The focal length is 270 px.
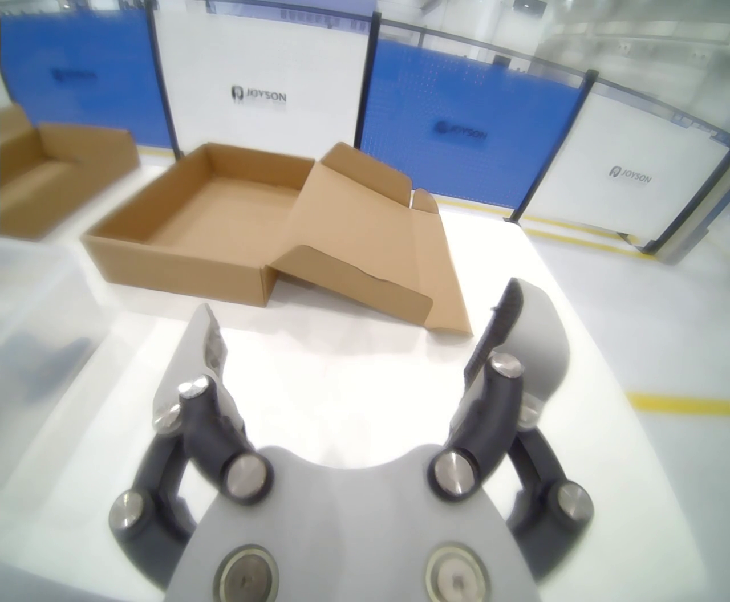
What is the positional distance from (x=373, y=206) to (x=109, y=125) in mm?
2999

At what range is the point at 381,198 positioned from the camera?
1.752 ft

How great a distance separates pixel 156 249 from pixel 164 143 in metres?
2.753

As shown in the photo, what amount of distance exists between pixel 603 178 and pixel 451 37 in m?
1.780

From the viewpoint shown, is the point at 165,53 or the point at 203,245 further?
the point at 165,53

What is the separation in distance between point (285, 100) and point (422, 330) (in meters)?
2.278

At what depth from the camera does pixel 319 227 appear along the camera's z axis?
37.8cm

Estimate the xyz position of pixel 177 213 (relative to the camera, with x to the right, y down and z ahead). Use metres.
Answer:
(-0.298, -0.126, 0.439)

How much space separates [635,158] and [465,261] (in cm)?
290.6

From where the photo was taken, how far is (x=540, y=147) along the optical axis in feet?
6.949

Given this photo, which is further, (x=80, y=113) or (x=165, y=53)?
(x=80, y=113)

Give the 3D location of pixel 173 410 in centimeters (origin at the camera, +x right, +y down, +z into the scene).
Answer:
(-5.4, 3.5, 7.7)

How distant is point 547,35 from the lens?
1655mm

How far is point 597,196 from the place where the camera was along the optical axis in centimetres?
239.7

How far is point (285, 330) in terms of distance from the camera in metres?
0.320

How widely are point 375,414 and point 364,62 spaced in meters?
2.270

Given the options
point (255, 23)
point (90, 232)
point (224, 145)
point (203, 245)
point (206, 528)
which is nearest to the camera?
point (206, 528)

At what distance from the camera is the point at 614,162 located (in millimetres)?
2169

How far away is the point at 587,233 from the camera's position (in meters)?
2.684

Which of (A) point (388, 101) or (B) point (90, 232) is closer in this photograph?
(B) point (90, 232)

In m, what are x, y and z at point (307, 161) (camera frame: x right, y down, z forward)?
(-0.099, -0.246, 0.519)

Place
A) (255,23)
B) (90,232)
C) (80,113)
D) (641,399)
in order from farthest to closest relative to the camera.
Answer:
(80,113), (255,23), (641,399), (90,232)

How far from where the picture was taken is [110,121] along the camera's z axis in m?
2.149
